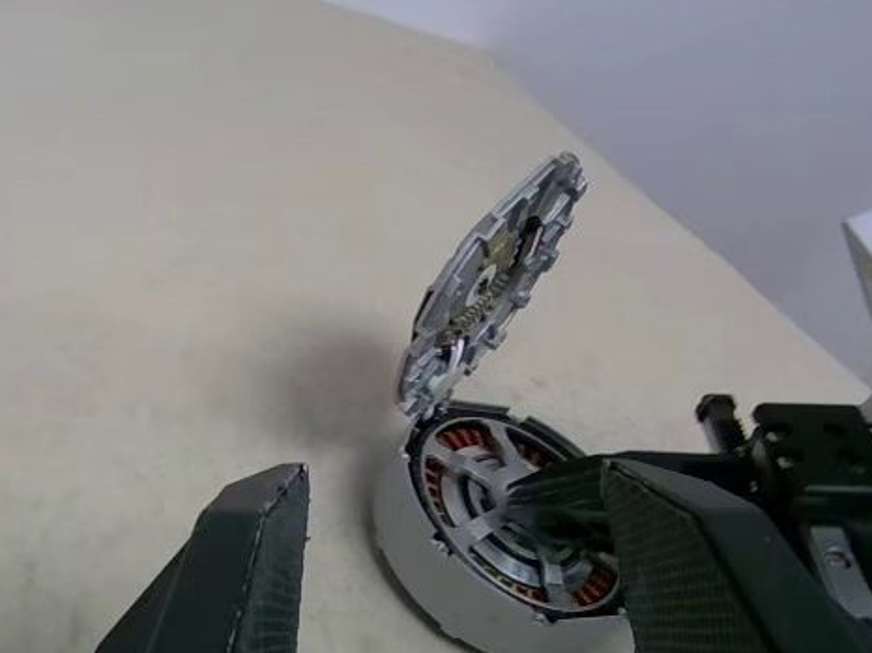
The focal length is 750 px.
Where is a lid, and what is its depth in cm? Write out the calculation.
Pixel: (496, 270)
Edge pixels: (399, 407), (577, 157)
Span in the image = √((577 − 399)² + (407 − 157)²) = 307 px
Physical span ≈ 8.9 cm
Depth = focal length × physical span / span in the image = 750 × 8.9 / 307 = 21.7 cm
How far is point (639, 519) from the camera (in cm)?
9.3
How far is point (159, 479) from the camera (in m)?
0.228
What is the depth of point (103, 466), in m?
0.222
